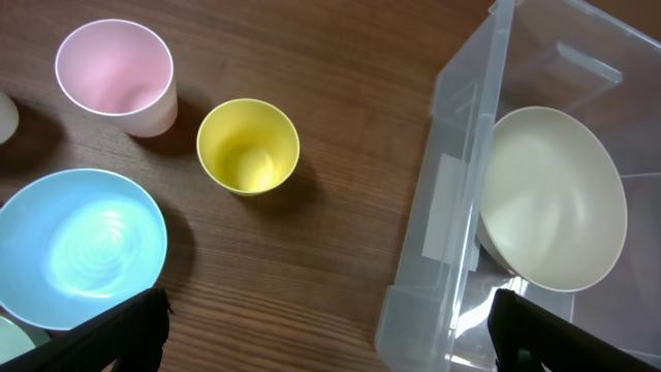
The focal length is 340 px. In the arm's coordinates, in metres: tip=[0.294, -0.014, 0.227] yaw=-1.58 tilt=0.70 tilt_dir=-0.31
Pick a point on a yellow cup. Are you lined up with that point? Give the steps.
Yellow cup: pixel (248, 145)
Where the gripper would land, going straight down: (268, 270)
Offset right in the image ≈ -0.026 m
Offset up in the image ≈ 0.121 m
Image right, in the arm's axes = (cos(yaw), sin(yaw)) = (cos(-1.58), sin(-1.58)) = (-0.009, -1.000)
Image up, in the arm's axes = (-sin(yaw), cos(yaw)) = (1.000, -0.009)
Move = offset right × image right + offset up × image up = -0.026 × (-0.009, -1.000) + 0.121 × (1.000, -0.009) = (0.121, 0.025) m
Target = tip + move = (0.294, -0.014) + (0.121, 0.025) = (0.415, 0.011) m
Distance to move = √(0.121² + 0.025²) = 0.124 m
Lined up (within 0.02 m)? 0.124 ≥ 0.02, so no
